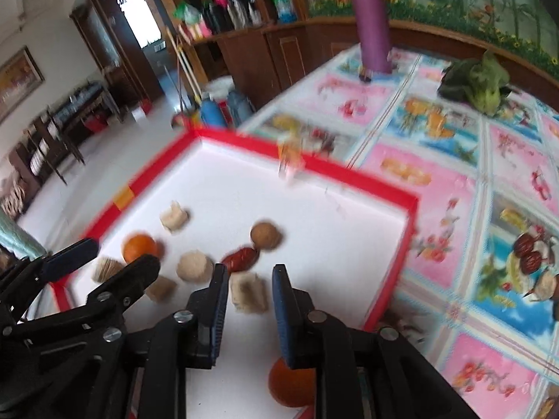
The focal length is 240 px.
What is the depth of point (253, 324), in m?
0.151
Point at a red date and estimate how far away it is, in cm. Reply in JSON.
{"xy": [241, 259], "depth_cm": 17.0}
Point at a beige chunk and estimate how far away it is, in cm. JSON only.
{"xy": [251, 292], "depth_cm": 15.1}
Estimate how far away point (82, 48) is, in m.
2.934
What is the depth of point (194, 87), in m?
1.892
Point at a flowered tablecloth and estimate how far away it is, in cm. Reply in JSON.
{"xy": [447, 163], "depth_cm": 18.6}
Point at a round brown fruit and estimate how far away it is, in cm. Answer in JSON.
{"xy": [266, 235], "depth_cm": 17.1}
